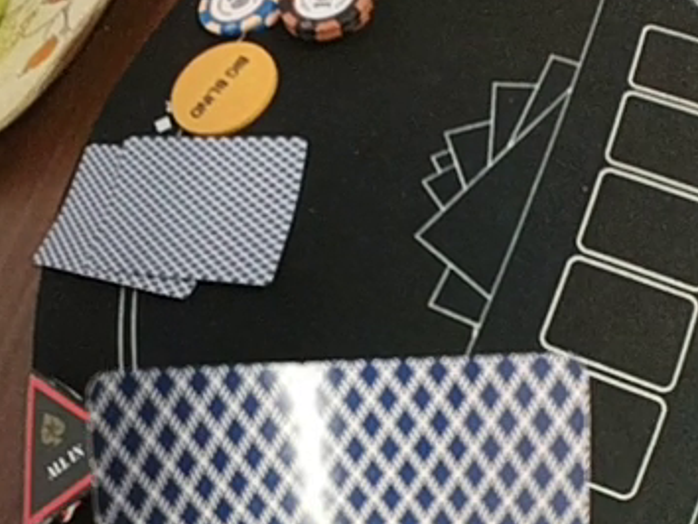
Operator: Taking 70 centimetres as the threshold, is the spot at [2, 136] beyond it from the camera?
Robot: No.
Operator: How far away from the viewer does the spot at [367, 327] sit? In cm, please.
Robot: I'd estimate 22.1 centimetres.
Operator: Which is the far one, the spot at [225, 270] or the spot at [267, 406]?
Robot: The spot at [225, 270], by depth.
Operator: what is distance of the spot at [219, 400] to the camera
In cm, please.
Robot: Maybe 6.6 centimetres.
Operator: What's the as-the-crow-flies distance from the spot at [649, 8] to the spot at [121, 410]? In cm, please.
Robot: roughly 25.7 centimetres
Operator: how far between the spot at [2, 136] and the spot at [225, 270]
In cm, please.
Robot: Around 17.5 centimetres.
